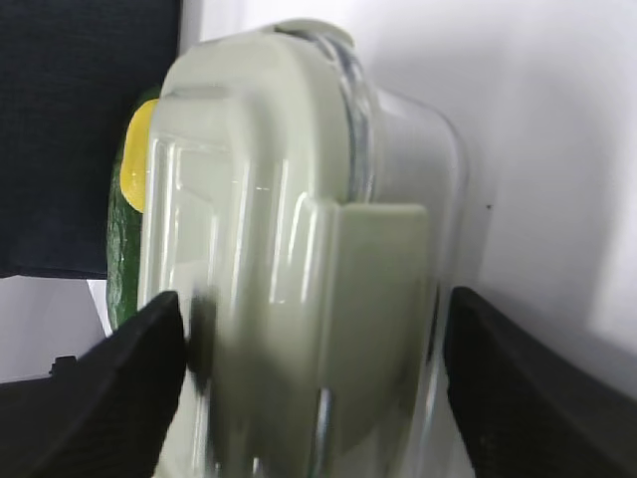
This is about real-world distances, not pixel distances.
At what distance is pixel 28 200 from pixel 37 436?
0.298 m

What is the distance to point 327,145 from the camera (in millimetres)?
87

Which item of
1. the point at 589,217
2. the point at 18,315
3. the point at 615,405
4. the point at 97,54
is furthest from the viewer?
the point at 18,315

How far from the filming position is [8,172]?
30.1 cm

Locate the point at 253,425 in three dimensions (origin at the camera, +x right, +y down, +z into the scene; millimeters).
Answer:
(-13, 41, 97)

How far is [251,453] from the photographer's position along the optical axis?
0.322ft

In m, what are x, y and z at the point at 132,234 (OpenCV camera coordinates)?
(-0.121, 0.009, 0.315)

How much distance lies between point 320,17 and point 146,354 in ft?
0.464

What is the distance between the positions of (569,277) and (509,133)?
0.036m

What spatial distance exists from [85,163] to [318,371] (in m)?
0.293

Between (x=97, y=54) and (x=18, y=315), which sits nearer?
(x=97, y=54)

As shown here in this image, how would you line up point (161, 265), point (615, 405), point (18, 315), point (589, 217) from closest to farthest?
point (615, 405) → point (589, 217) → point (161, 265) → point (18, 315)

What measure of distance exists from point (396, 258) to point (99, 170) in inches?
11.60

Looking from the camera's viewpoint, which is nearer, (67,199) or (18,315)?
(67,199)

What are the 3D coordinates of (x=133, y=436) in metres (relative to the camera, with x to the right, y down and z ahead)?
(-0.033, 0.039, 0.088)

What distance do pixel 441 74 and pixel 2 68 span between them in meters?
0.267

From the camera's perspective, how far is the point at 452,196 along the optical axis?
0.129 m

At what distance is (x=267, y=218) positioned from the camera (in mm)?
93

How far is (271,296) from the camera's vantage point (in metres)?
0.093

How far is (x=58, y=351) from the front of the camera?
3.383 ft

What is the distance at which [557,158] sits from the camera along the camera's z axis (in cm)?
10.8

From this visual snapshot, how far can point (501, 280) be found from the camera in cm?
12.0

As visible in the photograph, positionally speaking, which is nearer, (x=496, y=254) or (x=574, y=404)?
(x=574, y=404)
